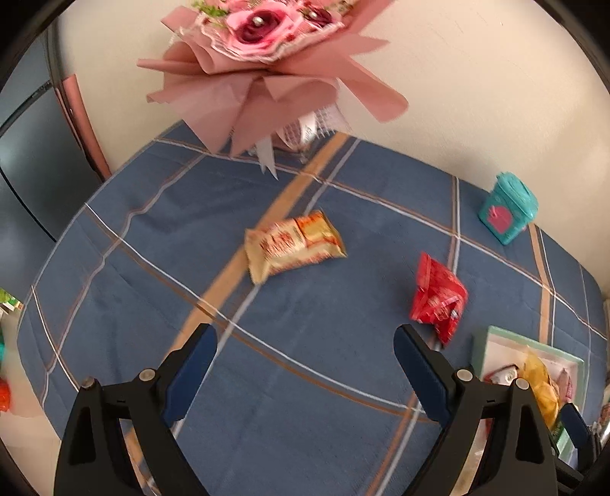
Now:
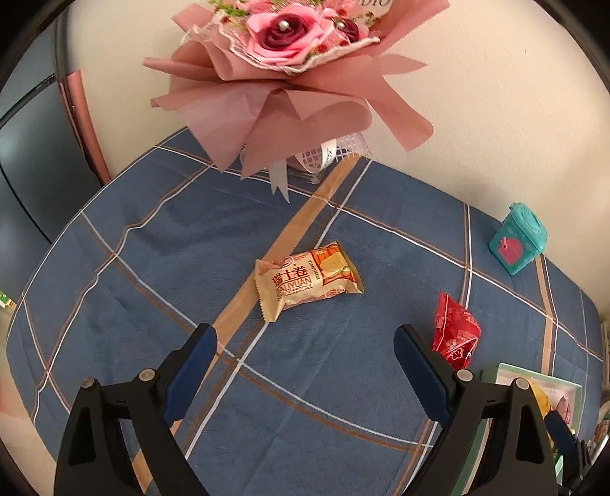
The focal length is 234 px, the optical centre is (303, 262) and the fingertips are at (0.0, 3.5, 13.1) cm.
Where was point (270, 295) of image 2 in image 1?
[258, 260]
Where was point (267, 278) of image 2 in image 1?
[255, 245]
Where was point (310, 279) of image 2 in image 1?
[294, 243]
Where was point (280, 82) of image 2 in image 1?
[261, 71]
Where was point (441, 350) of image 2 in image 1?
[424, 309]
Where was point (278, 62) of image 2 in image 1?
[254, 53]
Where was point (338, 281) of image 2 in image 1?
[322, 245]
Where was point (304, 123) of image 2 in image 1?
[282, 105]
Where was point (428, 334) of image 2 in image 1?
[410, 293]
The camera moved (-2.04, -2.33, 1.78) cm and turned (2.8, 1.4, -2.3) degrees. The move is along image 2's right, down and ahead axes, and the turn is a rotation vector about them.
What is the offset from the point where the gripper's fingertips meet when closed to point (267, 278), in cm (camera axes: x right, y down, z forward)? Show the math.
In image 1: (255, 245)
Lens distortion: small
Corrected for the turn = (255, 245) rotated by (-2.8, -1.4, 2.3) degrees = (250, 254)
Shift in y = 254 - 278 = -24 px
Pixels from centre = 254 - 262 = -8 px
Depth = (focal length * move down - pixels from centre * move ahead) / shift = (234 * (-2.33) - (-8) * 1.78) / (-24) = (-545.22 - (-14.24)) / (-24) = -530.98 / (-24) = 22.1 cm
Right of the camera = (x - centre x) * depth / focal length = (267 - 303) * 22.1 / 234 = -3.4 cm
Down from the camera = (y - centre y) * depth / focal length = (278 - 262) * 22.1 / 234 = 1.5 cm
From the fingertips = (right, down, depth) - fingertips = (-3.4, 1.5, 22.1) - (0.0, 3.5, 13.1) = (-3.4, -2.0, 9.0) cm
Between the fingers? no
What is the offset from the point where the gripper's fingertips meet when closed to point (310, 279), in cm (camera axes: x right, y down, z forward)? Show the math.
In image 1: (294, 243)
Lens distortion: small
Corrected for the turn = (294, 243) rotated by (-2.8, -1.4, 2.3) degrees = (289, 254)
Shift in y = 254 - 279 = -25 px
Pixels from centre = 254 - 262 = -8 px
Depth = (focal length * move down - pixels from centre * move ahead) / shift = (234 * (-2.33) - (-8) * 1.78) / (-25) = (-545.22 - (-14.24)) / (-25) = -530.98 / (-25) = 21.2 cm
Right of the camera = (x - centre x) * depth / focal length = (310 - 303) * 21.2 / 234 = 0.6 cm
Down from the camera = (y - centre y) * depth / focal length = (279 - 262) * 21.2 / 234 = 1.5 cm
From the fingertips = (right, down, depth) - fingertips = (0.6, 1.5, 21.2) - (0.0, 3.5, 13.1) = (0.6, -2.0, 8.1) cm
Between the fingers? no
